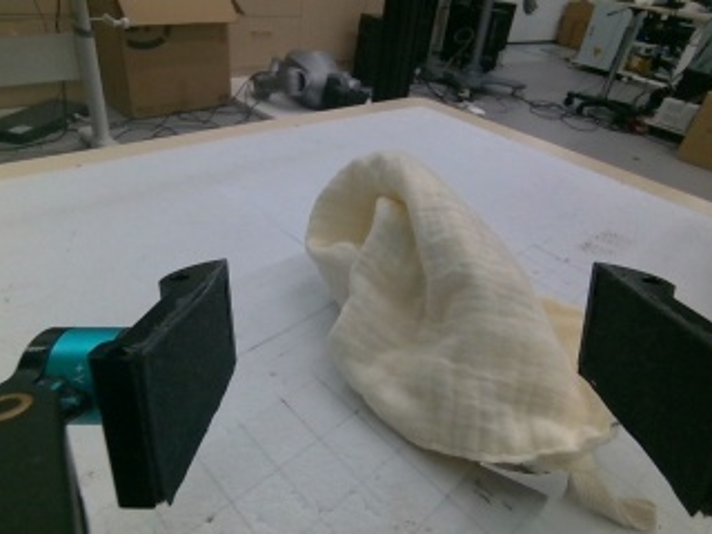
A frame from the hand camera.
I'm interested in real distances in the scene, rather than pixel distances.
Going straight from pixel (530, 234) to pixel (568, 308) covers 10 centimetres.
Measured from the camera, the closer of pixel (568, 308) and pixel (265, 341) is pixel (265, 341).
The estimated depth of pixel (506, 216) from the camera is 38 centimetres.
